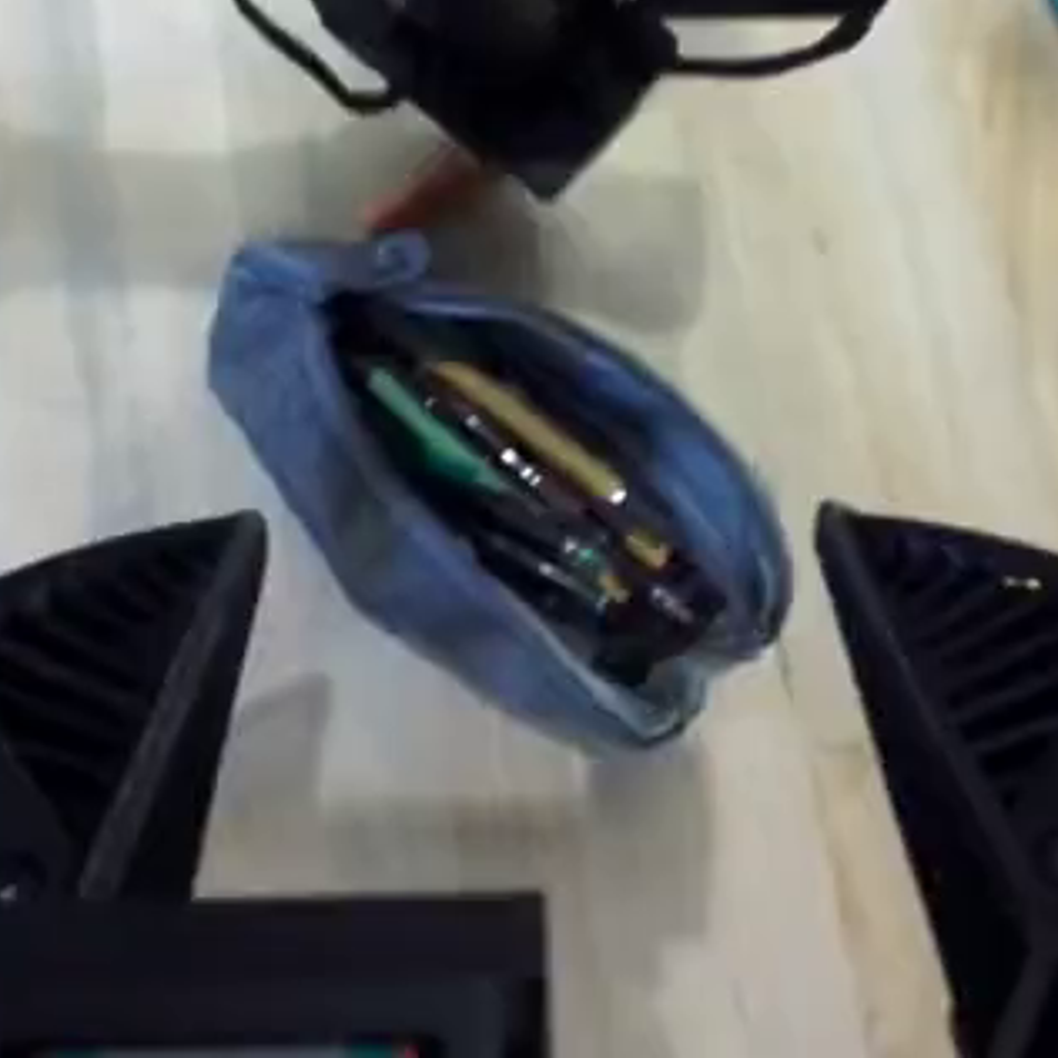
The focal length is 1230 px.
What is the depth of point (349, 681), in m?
0.45
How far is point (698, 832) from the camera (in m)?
0.46
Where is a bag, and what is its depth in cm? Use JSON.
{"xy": [413, 577], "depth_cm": 38.9}
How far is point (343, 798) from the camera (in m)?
0.44
